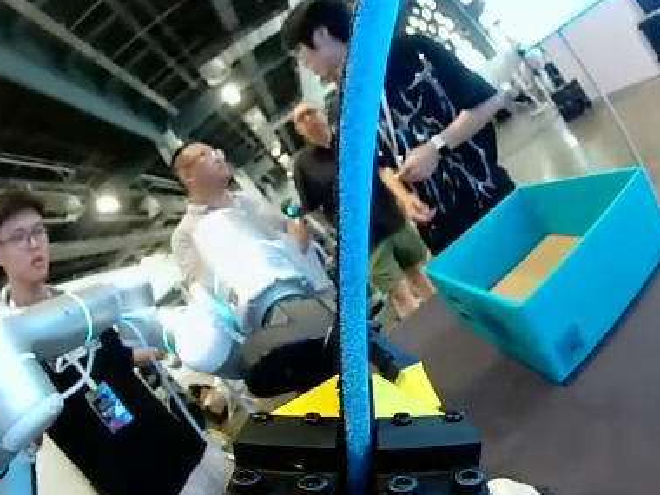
Tell me how far into the scene pixel column 429, row 473 sits, measured from the camera.
(A) 0.2 feet
(B) 0.1 feet
A

i need the depth for pixel column 96, row 143
(A) 17.0 feet
(B) 35.0 feet
(C) 72.1 feet
(D) 148.5 feet
A

What distance is there between pixel column 231, row 132 and pixel column 292, row 308?
(A) 166.6 feet
(B) 86.6 feet
(C) 23.4 feet
(D) 45.0 feet
C

How far back is pixel column 643, row 105 relative to pixel column 292, row 308, as seen by the camera?
(A) 8.1 feet
(B) 2.6 feet
(C) 4.6 feet
(D) 14.2 feet
A

